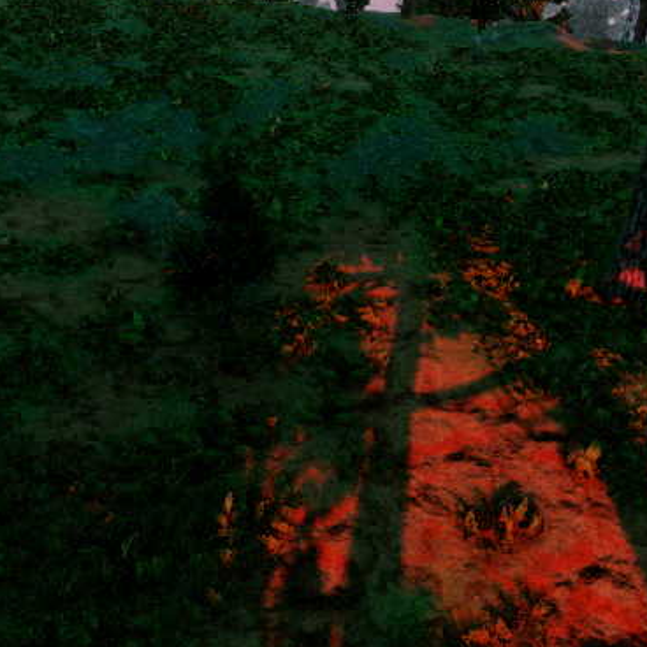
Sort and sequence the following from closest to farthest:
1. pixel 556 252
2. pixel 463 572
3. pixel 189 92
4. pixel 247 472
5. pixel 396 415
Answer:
pixel 463 572 < pixel 247 472 < pixel 396 415 < pixel 556 252 < pixel 189 92

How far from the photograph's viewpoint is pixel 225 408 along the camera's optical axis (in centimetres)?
852

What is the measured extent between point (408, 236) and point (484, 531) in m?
8.40

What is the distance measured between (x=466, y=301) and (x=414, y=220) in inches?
177

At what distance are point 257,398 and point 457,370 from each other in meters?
3.44

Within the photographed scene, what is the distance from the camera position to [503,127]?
62.5 feet

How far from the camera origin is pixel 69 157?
584 inches

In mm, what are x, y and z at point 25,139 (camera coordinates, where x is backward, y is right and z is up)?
(-14848, -7786, 4907)

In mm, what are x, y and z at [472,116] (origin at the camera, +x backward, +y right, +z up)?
(-19611, 5496, 7640)

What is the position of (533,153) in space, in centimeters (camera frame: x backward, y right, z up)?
(-1834, 725, 587)

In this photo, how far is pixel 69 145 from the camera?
1491 cm

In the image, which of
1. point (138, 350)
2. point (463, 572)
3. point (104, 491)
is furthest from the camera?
point (138, 350)

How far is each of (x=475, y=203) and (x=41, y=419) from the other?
11545 mm

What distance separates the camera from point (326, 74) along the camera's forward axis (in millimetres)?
22297

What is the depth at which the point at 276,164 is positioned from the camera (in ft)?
53.2

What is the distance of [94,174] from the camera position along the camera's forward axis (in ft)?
47.9

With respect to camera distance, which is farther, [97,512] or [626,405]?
[626,405]

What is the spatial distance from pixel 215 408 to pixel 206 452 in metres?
0.99

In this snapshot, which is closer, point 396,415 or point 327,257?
point 396,415

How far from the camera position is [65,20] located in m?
23.4

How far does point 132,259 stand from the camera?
12.0 m

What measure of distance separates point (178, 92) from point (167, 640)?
1598 centimetres
